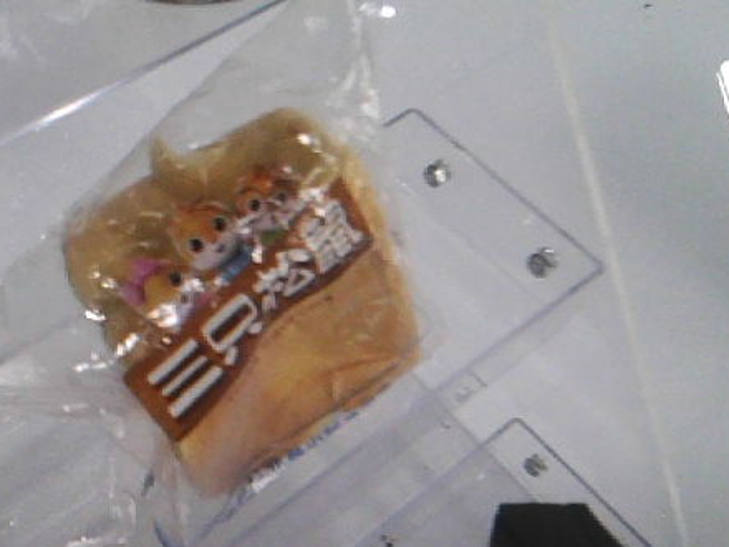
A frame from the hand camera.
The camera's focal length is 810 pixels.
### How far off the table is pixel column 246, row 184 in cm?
17.7

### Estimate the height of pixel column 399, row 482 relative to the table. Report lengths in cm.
0.0

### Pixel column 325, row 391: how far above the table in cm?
13.2

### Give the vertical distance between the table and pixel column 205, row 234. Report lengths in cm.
17.2

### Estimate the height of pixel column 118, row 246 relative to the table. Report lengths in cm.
16.7

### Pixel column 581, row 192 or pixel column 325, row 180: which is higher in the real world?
pixel column 325, row 180

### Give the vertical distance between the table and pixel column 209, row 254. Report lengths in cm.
17.0

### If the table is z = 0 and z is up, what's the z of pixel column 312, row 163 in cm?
18.0

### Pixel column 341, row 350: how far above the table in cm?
14.2

